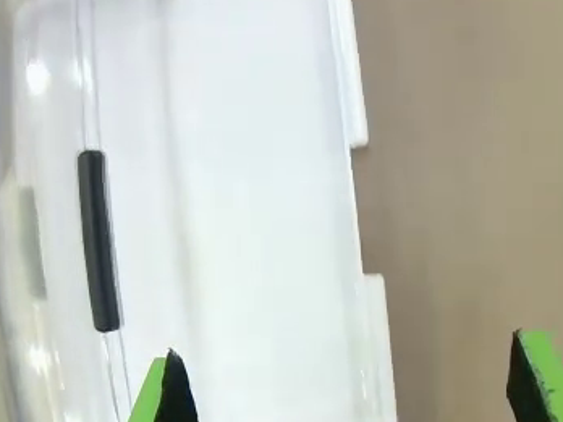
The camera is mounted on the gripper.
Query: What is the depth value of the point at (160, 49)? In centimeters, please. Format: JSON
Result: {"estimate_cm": 47.3}
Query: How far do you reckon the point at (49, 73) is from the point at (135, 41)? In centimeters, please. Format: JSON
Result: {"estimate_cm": 16.2}
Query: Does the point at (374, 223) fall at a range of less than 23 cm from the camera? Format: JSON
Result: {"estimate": false}
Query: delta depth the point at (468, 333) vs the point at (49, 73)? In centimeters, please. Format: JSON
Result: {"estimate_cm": 12.2}
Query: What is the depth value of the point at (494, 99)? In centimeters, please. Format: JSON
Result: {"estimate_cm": 44.1}
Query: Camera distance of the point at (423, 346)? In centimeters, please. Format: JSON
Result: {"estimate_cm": 45.4}
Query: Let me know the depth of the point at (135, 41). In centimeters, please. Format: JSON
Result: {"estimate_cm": 47.5}
